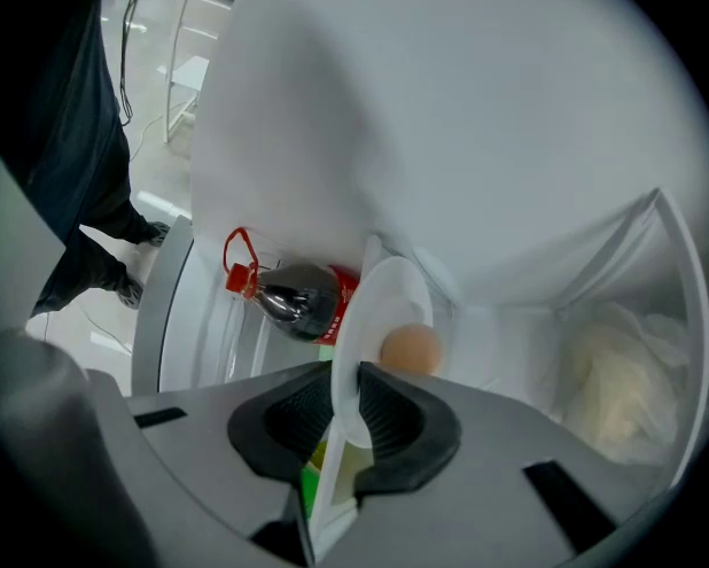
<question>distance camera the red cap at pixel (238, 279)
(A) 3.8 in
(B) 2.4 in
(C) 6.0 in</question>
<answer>(C)</answer>
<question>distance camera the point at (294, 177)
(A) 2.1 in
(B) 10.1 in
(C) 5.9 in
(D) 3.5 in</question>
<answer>(D)</answer>
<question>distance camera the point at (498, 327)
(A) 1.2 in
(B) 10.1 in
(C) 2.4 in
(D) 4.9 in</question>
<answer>(B)</answer>
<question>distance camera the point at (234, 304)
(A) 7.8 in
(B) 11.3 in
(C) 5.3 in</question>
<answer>(B)</answer>
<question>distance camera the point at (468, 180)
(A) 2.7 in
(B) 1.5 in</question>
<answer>(A)</answer>
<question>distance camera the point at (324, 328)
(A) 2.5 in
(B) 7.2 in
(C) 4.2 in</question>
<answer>(B)</answer>
